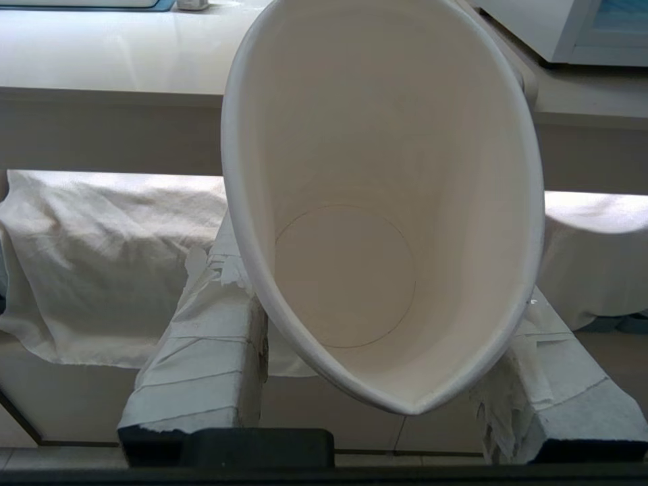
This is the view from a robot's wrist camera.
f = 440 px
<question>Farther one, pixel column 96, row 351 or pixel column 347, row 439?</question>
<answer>That's pixel column 347, row 439.</answer>
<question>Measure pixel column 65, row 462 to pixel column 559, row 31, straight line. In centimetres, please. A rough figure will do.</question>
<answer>It comes to 127 centimeters.</answer>
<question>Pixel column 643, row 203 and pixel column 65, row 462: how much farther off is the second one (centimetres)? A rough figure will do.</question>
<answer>Just about 25 centimeters.</answer>
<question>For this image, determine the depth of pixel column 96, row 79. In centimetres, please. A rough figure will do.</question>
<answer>Roughly 46 centimeters from the viewpoint.</answer>
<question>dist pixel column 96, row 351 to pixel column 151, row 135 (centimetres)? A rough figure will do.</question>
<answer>My estimate is 49 centimeters.</answer>
